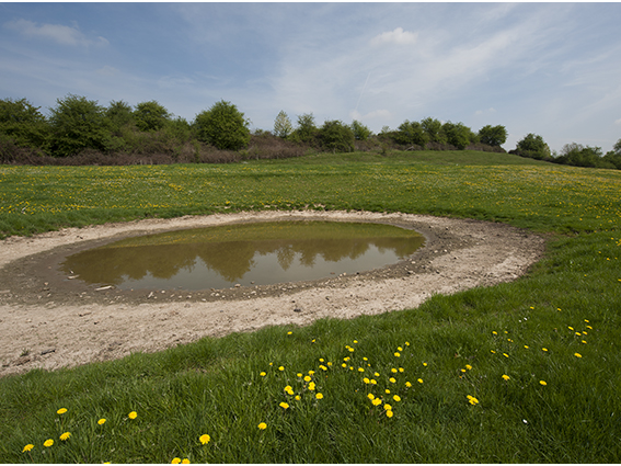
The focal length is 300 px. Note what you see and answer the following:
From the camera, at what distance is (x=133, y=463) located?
237cm

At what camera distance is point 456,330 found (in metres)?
4.23

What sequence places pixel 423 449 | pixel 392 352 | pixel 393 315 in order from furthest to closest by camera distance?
1. pixel 393 315
2. pixel 392 352
3. pixel 423 449

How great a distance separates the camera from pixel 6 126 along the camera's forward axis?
5036cm

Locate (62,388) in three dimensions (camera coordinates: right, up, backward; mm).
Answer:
(-2917, -1839, -3694)

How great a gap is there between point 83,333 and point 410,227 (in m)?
13.7

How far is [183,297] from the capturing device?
25.4 feet

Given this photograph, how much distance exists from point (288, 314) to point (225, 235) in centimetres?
893

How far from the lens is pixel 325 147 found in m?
69.9

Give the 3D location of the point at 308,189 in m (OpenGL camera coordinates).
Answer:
(-0.14, 3.81, -26.25)

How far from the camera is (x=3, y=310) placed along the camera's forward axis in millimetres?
7265

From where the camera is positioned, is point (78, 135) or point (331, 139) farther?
point (331, 139)

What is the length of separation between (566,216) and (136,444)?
1978 cm

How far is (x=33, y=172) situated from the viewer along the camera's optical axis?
2940 cm

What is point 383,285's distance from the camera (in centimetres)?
794

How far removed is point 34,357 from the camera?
17.6ft

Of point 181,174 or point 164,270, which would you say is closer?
point 164,270

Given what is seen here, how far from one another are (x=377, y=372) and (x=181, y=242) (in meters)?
11.9

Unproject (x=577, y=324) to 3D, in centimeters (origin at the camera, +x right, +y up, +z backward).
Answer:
(395, -134, -428)

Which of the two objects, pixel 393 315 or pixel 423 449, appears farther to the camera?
pixel 393 315

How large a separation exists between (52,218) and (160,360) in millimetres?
15571

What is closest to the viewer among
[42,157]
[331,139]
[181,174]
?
[181,174]

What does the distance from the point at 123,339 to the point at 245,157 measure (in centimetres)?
5119
